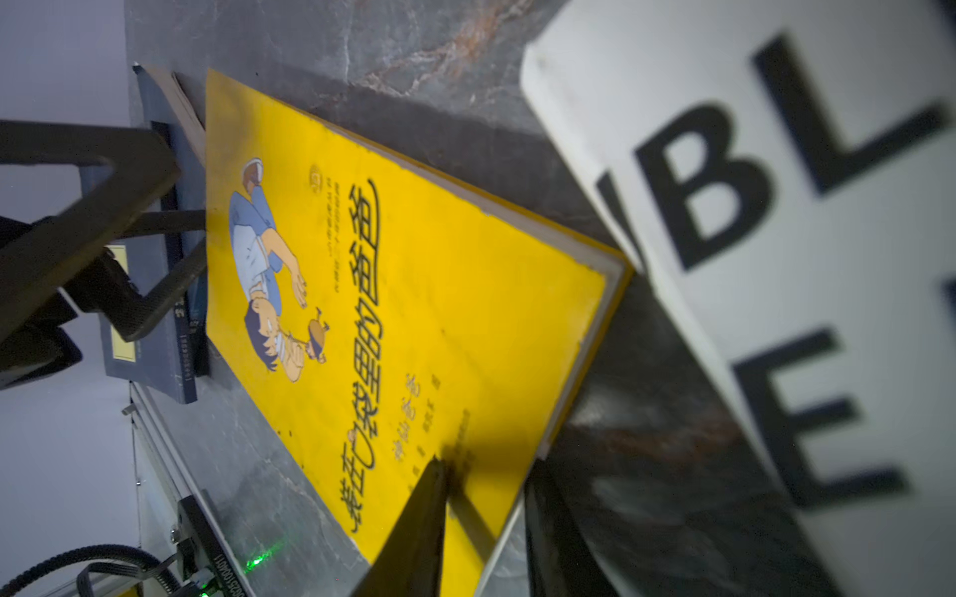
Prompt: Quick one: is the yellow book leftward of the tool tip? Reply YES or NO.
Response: YES

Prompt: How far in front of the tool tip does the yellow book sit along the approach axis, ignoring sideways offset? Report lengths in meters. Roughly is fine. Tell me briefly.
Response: Something like 0.02 m.

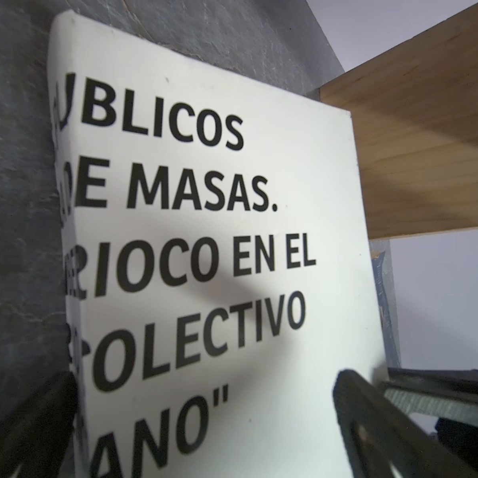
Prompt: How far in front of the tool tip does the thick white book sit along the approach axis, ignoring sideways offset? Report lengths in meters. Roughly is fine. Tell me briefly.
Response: Something like 0.02 m.

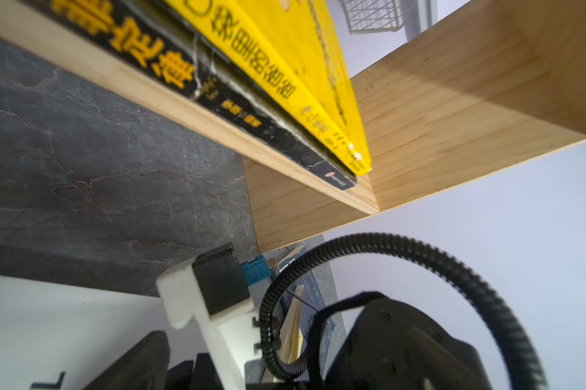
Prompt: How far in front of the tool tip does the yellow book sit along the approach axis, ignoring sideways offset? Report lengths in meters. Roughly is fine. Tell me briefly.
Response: Something like 0.03 m.

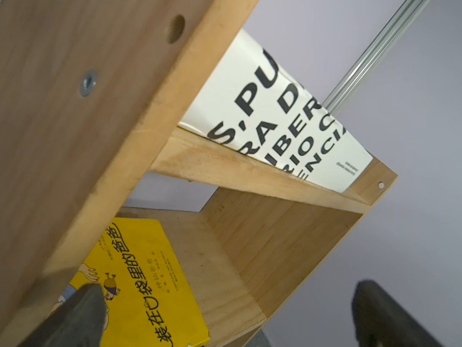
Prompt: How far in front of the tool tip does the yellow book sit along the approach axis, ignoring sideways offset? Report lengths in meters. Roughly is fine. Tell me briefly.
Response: Something like 0.11 m.

